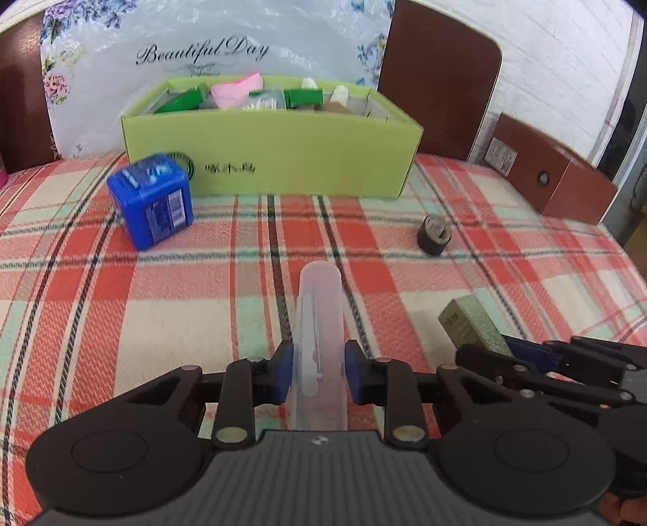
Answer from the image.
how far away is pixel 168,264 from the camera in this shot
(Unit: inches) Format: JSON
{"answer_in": 8.3}
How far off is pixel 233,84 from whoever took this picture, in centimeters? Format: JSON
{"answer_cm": 29.4}
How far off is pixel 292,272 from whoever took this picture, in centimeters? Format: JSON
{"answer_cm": 22.7}
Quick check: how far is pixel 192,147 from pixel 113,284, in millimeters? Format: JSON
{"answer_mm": 133}
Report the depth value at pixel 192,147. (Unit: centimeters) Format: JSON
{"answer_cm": 22.9}
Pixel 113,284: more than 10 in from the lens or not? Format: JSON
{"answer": false}
